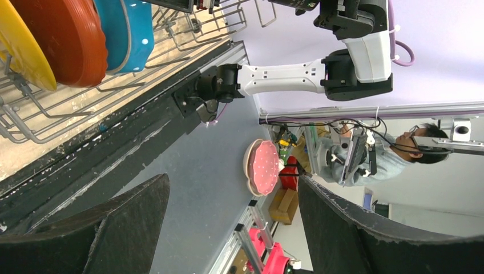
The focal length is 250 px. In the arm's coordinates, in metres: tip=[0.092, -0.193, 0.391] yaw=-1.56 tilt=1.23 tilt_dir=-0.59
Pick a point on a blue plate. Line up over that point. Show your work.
Blue plate: pixel (125, 14)
Going straight down, the gripper lands at: (10, 159)
Gap right in the picture ~ 0.033 m
Gap up in the picture ~ 0.169 m
Picture right, in the arm's axes = (cos(yaw), sin(yaw)) = (cos(-1.56), sin(-1.56)) = (0.011, -1.000)
Picture up, in the arm's axes = (-sin(yaw), cos(yaw)) = (1.000, 0.011)
Move = gap right * picture right + gap up * picture up = 0.033 * (0.011, -1.000) + 0.169 * (1.000, 0.011) = (0.169, -0.031) m
New position = tip + move = (0.092, -0.193) + (0.169, -0.031) = (0.261, -0.224) m
Length of the move = sqrt(0.169**2 + (-0.031)**2) = 0.172 m
Already lined up (within 0.02 m)? 0.172 >= 0.02, so no
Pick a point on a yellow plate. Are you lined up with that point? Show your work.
Yellow plate: pixel (29, 65)
Going straight down, the gripper lands at: (10, 159)
Gap right in the picture ~ -0.029 m, ignoring height (the point only appears right of the landing spot because of the viewpoint)
Gap up in the picture ~ 0.103 m
Picture right, in the arm's axes = (cos(yaw), sin(yaw)) = (cos(-1.56), sin(-1.56)) = (0.011, -1.000)
Picture up, in the arm's axes = (-sin(yaw), cos(yaw)) = (1.000, 0.011)
Move = gap right * picture right + gap up * picture up = -0.029 * (0.011, -1.000) + 0.103 * (1.000, 0.011) = (0.103, 0.030) m
New position = tip + move = (0.092, -0.193) + (0.103, 0.030) = (0.195, -0.163) m
Length of the move = sqrt(0.103**2 + 0.030**2) = 0.107 m
Lined up (within 0.02 m)? 0.107 >= 0.02, so no
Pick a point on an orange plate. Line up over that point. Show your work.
Orange plate: pixel (63, 22)
Going straight down, the gripper lands at: (10, 159)
Gap right in the picture ~ -0.012 m, ignoring height (the point only appears right of the landing spot because of the viewpoint)
Gap up in the picture ~ 0.148 m
Picture right, in the arm's axes = (cos(yaw), sin(yaw)) = (cos(-1.56), sin(-1.56)) = (0.011, -1.000)
Picture up, in the arm's axes = (-sin(yaw), cos(yaw)) = (1.000, 0.011)
Move = gap right * picture right + gap up * picture up = -0.012 * (0.011, -1.000) + 0.148 * (1.000, 0.011) = (0.148, 0.014) m
New position = tip + move = (0.092, -0.193) + (0.148, 0.014) = (0.240, -0.179) m
Length of the move = sqrt(0.148**2 + 0.014**2) = 0.149 m
Already lined up (within 0.02 m)? 0.149 >= 0.02, so no
